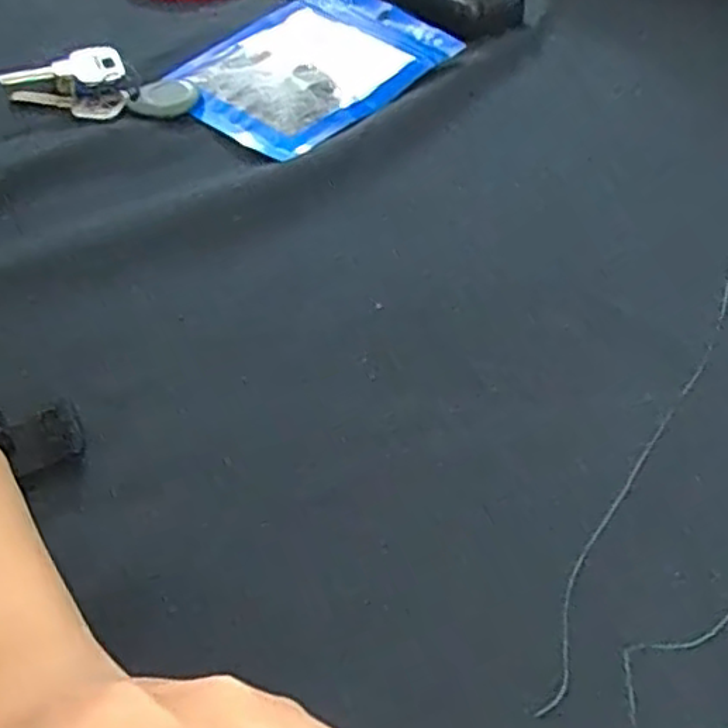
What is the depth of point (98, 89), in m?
0.393
